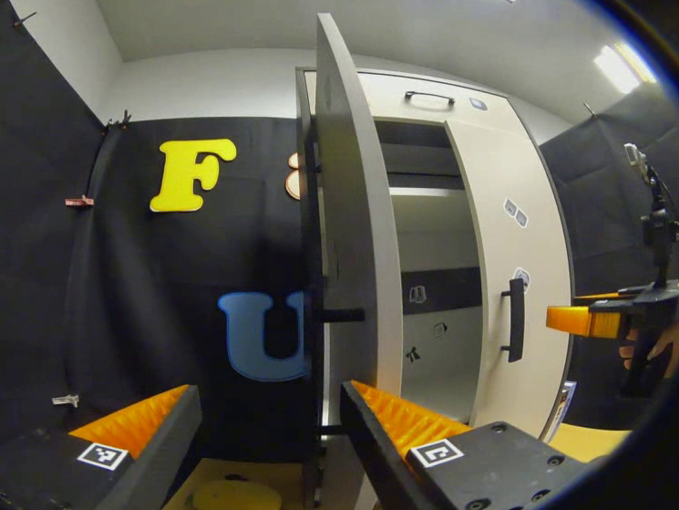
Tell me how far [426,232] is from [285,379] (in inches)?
25.85

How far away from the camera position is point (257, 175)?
970mm

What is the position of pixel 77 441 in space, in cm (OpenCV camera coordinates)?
(-8.1, 7.5, 4.7)

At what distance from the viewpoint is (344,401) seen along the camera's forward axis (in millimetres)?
140

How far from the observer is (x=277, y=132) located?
1.054m

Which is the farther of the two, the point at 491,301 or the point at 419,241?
the point at 419,241

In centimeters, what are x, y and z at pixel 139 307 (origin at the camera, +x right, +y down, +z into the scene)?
(-59.4, 19.1, 71.9)

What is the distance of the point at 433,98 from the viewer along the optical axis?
0.524 m

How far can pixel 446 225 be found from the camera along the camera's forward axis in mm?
722

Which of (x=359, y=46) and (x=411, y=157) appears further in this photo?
(x=359, y=46)

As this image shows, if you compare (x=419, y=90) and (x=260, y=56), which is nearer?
(x=419, y=90)

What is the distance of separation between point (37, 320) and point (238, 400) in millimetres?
674

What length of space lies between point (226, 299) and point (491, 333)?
0.736 meters

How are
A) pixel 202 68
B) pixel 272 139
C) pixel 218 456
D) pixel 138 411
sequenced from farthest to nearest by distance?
pixel 202 68 > pixel 272 139 > pixel 218 456 > pixel 138 411

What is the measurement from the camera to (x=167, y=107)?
1137 millimetres

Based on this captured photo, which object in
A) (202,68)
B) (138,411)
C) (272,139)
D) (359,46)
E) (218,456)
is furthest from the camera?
(359,46)

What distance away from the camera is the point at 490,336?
1.408ft

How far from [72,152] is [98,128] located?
0.226 meters

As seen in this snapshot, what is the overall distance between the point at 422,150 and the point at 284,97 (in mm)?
1013

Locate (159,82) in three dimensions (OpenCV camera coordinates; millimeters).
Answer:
(-974, -1173, 1181)

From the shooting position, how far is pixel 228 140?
97.3cm

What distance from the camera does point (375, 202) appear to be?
17.2cm

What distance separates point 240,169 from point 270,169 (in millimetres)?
110
